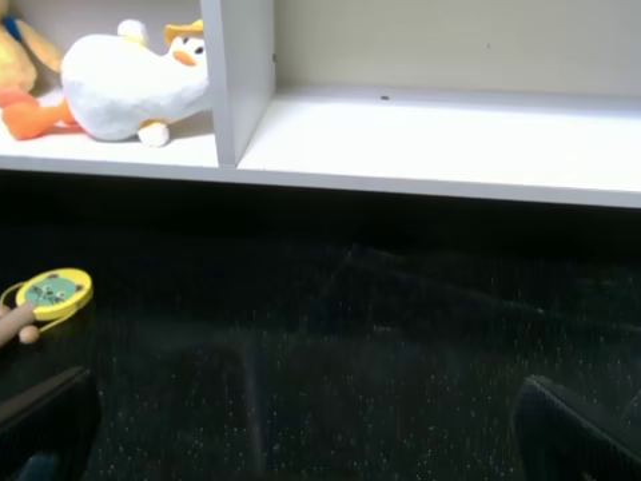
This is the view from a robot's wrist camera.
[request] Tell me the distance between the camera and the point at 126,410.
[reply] 25.2 cm
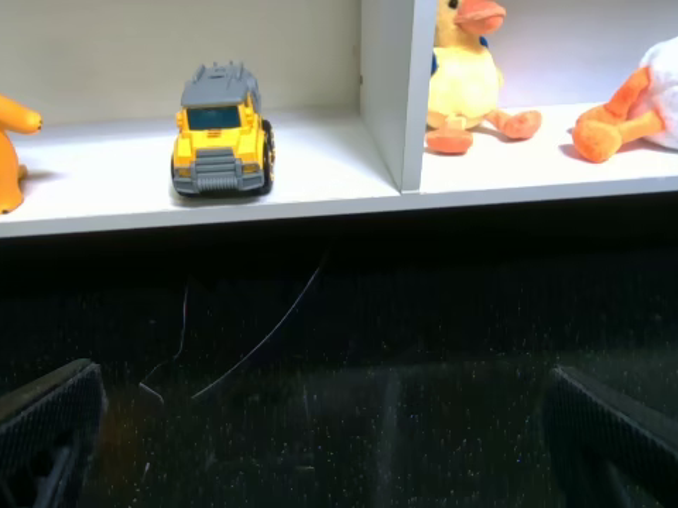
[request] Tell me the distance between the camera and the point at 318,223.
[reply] 44.5 cm
